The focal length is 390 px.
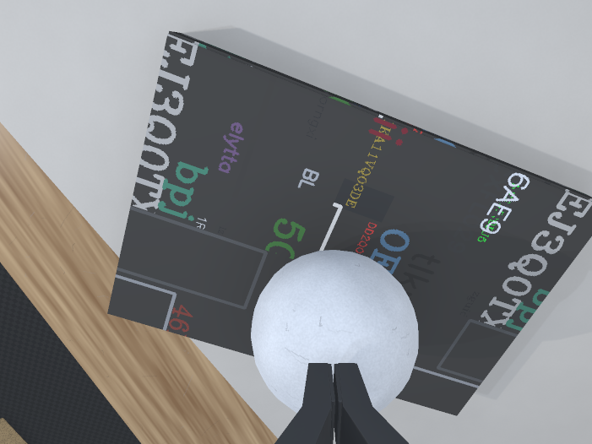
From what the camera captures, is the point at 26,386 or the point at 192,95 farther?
the point at 26,386

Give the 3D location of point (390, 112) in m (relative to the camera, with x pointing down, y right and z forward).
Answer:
(-0.049, 0.042, 0.174)

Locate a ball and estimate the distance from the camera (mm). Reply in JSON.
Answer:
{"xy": [334, 325], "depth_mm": 128}

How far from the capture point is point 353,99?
0.172m

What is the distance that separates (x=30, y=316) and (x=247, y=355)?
1.393m

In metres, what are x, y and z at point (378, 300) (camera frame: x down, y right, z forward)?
(0.027, 0.029, 0.134)

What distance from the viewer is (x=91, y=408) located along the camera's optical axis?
4.828 ft

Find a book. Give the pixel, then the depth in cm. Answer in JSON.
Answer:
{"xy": [334, 184], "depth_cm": 16.9}

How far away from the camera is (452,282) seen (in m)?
0.188

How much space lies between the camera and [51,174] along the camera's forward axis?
7.41 inches

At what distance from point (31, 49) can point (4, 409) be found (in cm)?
181.9

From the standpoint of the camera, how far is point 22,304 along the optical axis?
1286 mm

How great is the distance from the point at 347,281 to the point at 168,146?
93 millimetres

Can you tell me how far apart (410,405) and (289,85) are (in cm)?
20.6

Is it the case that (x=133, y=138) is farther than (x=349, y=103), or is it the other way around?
(x=133, y=138)

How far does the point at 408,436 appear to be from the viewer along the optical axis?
25.6 centimetres

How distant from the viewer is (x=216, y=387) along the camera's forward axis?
0.242 metres

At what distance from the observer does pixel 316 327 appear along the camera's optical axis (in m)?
0.128

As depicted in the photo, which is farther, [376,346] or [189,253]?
[189,253]
